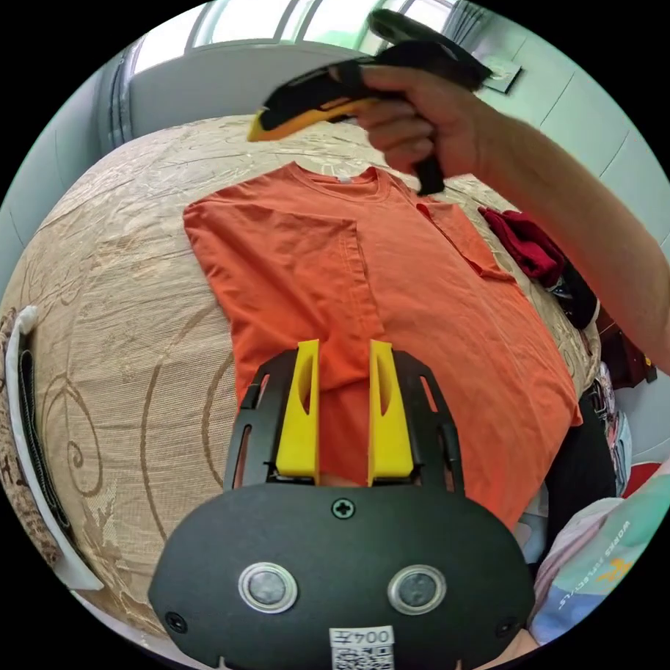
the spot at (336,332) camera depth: 22.0 cm
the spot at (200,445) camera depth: 14.9 cm
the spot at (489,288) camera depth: 37.6 cm
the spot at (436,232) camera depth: 40.7 cm
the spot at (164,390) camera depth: 16.1 cm
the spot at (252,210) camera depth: 27.6 cm
